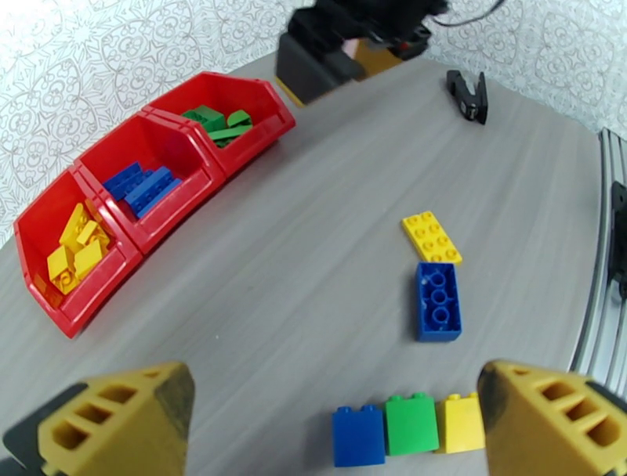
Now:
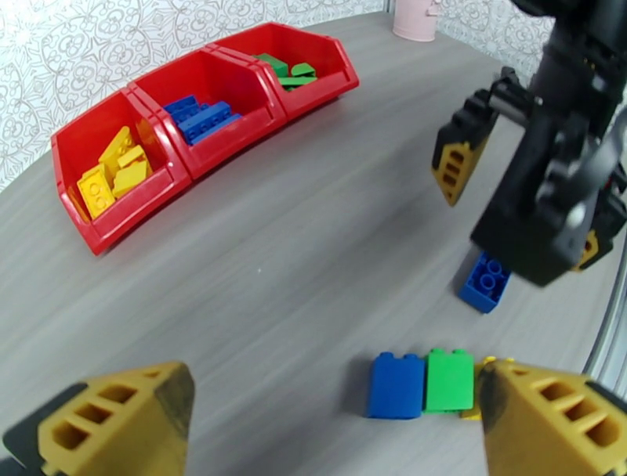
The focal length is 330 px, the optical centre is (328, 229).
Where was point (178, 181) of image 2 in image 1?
[130, 258]
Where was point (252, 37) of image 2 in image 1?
[187, 90]
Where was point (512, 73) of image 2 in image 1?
[457, 77]
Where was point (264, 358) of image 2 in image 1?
[233, 421]
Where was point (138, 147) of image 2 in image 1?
[93, 222]
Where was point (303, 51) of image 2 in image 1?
[237, 98]
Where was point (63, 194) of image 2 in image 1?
[30, 284]
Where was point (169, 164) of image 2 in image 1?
[119, 244]
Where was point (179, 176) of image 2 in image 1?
[129, 254]
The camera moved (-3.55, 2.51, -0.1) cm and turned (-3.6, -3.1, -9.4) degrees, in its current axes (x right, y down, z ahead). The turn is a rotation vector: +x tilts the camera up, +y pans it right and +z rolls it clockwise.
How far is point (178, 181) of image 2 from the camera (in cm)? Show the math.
Same point in image 1: (130, 258)
Lens distortion: too large to triangulate
Estimated depth ≈ 27.7 cm
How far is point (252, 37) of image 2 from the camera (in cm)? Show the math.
Same point in image 1: (187, 90)
Lens distortion: too large to triangulate
Estimated depth ≈ 40.6 cm
